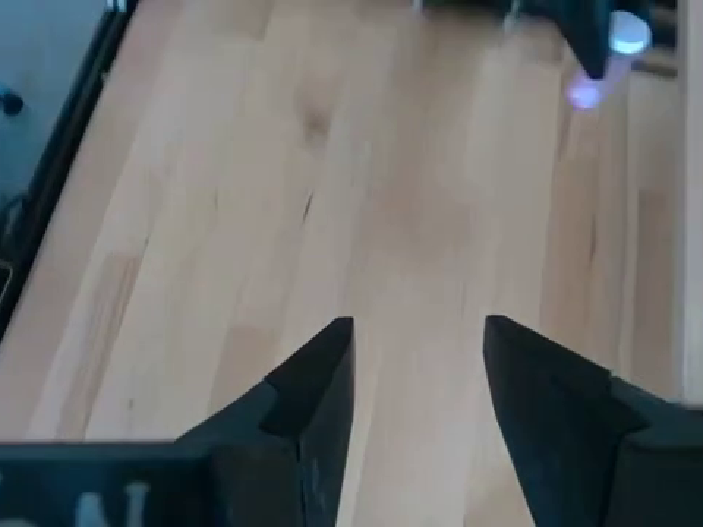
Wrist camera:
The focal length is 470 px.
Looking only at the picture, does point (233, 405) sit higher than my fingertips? No.
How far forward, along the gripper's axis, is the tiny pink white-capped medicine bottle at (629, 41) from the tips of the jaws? Around 21.4 cm to go.
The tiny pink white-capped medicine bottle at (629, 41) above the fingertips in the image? Yes.
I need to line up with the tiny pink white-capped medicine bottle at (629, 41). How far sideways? 14.3 cm to the right, more or less.
